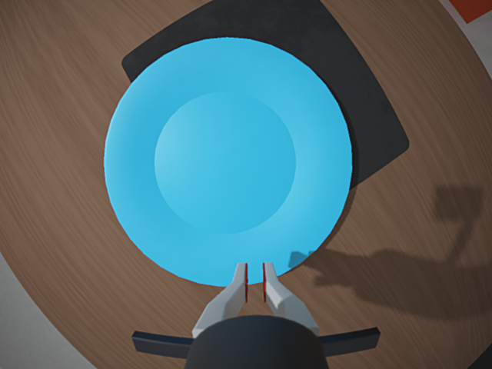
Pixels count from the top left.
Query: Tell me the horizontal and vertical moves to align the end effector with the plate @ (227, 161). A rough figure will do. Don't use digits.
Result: Three centimetres left and eight centimetres up.
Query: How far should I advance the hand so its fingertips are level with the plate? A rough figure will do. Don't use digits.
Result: Eight centimetres.
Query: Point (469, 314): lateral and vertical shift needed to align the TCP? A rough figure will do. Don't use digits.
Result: Thirty-eight centimetres right and seventeen centimetres down.
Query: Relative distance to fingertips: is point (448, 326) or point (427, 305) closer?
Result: Point (427, 305).
